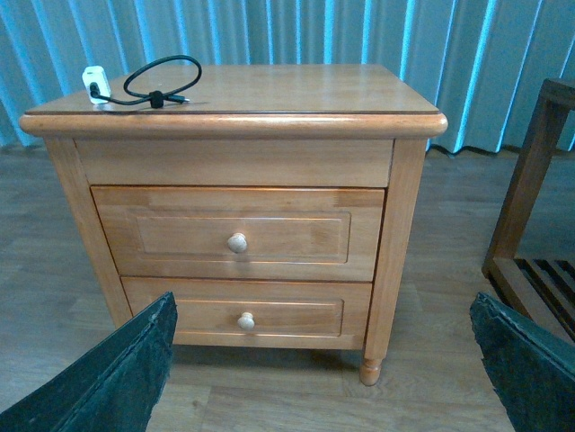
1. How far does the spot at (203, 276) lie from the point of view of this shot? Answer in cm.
51.8 cm.
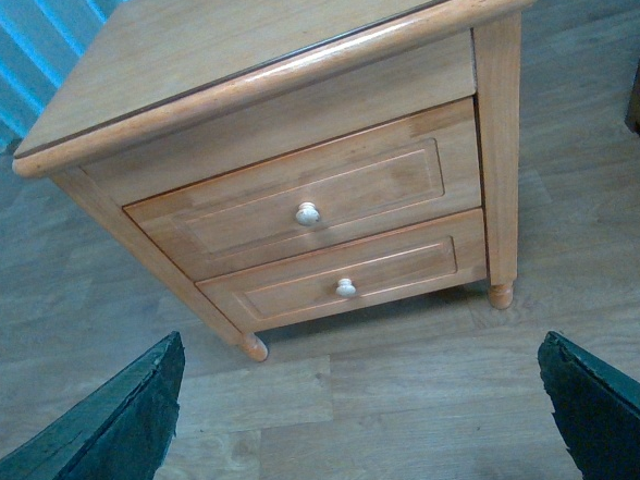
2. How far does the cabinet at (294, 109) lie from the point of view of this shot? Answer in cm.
38.2 cm.
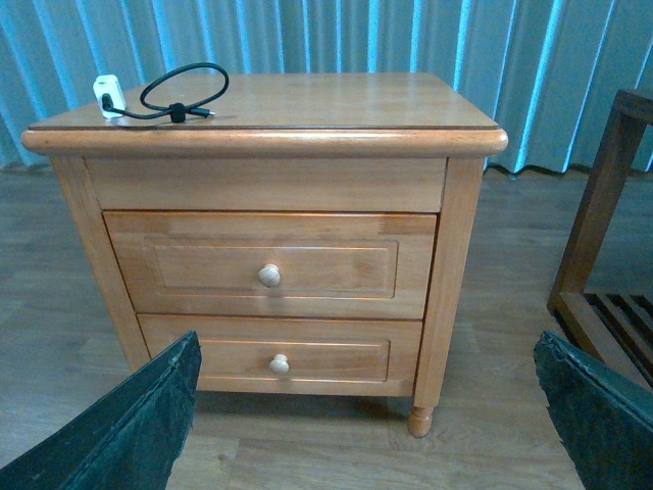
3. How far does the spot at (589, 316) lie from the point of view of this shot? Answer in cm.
79.7 cm.
